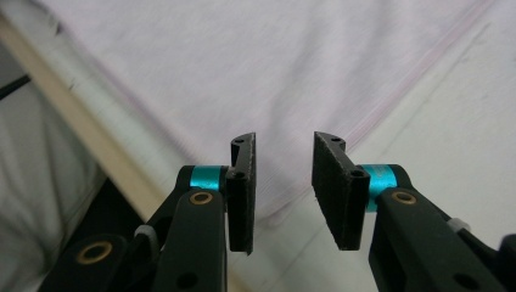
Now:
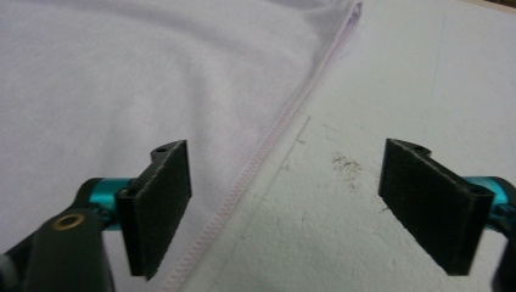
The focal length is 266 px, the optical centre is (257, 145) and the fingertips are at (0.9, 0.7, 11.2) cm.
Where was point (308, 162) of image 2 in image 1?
[488, 57]
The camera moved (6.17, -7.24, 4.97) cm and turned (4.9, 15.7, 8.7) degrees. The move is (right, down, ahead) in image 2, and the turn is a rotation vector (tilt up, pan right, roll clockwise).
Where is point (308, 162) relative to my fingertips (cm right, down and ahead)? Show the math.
Match in image 1: (488, 57)
Lens distortion: small
With the camera's turn undone = (488, 57) rotated by (-4.9, -15.7, -8.7) degrees = (368, 71)
Disparity in y = 71 − 162 = -91 px
Pixels from centre = 71 − 145 = -74 px
Depth = (focal length × move down − pixels from centre × move ahead) ÷ disparity = (266 × (-7.24) − (-74) × 4.97) ÷ (-91) = (-1925.84 − (-367.78)) ÷ (-91) = -1558.06 ÷ (-91) = 17.1 cm
Right of the camera = (x − centre x) × depth ÷ focal length = (308 − 257) × 17.1 ÷ 266 = 3.3 cm
Down from the camera = (y − centre y) × depth ÷ focal length = (162 − 145) × 17.1 ÷ 266 = 1.1 cm
From the fingertips = (right, down, depth) − fingertips = (3.3, 1.1, 17.1) − (0.9, 0.7, 11.2) = (2.4, 0.4, 5.9) cm
Would the fingertips close on that exact spot? no
